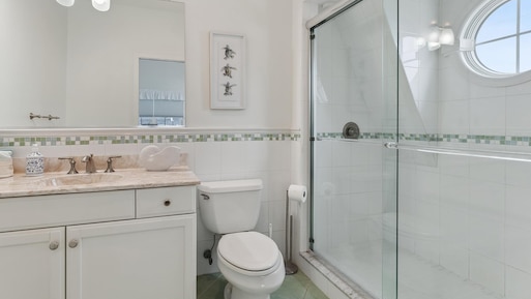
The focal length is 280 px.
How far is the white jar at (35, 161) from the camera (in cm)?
162.5
